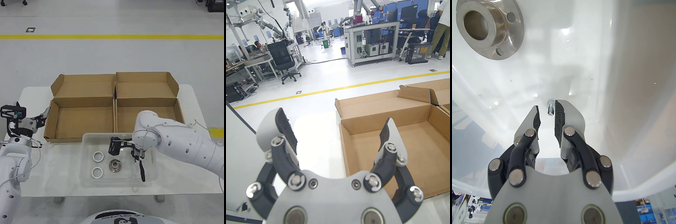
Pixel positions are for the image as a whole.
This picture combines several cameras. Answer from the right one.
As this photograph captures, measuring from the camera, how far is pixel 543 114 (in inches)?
6.16

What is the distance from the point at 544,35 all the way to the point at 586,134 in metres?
0.151

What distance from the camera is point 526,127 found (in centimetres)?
9.4

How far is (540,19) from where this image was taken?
0.252ft

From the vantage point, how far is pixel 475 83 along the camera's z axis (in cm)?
11.7

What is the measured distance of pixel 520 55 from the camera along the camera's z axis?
0.317 feet

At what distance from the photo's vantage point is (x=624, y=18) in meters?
0.069

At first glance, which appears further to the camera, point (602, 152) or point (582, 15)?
point (602, 152)

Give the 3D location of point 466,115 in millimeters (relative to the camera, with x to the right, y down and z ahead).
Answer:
(-158, 6, 148)

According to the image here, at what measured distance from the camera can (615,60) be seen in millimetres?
95

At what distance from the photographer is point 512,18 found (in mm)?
70

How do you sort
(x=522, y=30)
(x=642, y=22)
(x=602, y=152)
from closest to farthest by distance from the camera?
(x=642, y=22) → (x=522, y=30) → (x=602, y=152)

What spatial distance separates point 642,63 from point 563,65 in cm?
6.8

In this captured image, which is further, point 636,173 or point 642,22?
point 636,173

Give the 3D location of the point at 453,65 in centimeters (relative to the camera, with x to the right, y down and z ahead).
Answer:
(-12.7, -5.4, 9.9)

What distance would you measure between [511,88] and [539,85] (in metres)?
0.037

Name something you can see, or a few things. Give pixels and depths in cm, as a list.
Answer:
- bolt [549,109]: 13.2 cm
- steel flange [489,28]: 6.1 cm

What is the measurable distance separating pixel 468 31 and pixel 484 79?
62mm
